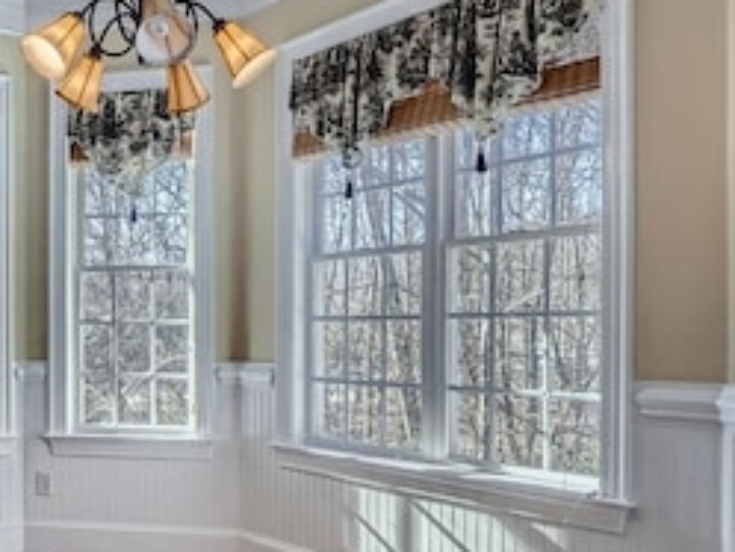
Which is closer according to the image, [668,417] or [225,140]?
[668,417]

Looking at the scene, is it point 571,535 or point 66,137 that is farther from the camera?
point 66,137

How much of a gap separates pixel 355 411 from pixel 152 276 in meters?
1.20

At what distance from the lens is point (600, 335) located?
10.2 feet

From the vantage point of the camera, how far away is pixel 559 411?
329 cm

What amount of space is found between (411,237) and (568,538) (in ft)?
4.12

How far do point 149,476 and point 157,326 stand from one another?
725 millimetres

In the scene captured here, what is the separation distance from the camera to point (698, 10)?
295 centimetres

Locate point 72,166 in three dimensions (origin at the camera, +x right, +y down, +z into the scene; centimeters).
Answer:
(-142, -53, 437)

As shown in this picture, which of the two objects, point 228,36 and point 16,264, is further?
point 16,264

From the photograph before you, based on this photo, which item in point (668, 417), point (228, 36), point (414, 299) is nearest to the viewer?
point (228, 36)

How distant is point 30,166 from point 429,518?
2.49 meters

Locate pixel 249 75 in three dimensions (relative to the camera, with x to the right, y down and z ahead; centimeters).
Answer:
(-31, -50, 239)

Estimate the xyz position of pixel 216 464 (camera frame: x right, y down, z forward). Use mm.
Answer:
(-709, 892, 4313)

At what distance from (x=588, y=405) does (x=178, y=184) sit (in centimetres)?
217

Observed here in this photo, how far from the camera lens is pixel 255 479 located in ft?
13.9

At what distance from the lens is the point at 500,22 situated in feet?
11.0

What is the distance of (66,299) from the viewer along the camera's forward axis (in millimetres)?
4338

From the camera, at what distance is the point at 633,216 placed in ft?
9.95

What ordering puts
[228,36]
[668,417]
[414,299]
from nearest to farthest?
1. [228,36]
2. [668,417]
3. [414,299]

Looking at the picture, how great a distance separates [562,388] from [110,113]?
237 cm

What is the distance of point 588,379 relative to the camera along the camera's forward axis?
3219mm

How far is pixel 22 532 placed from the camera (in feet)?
14.0
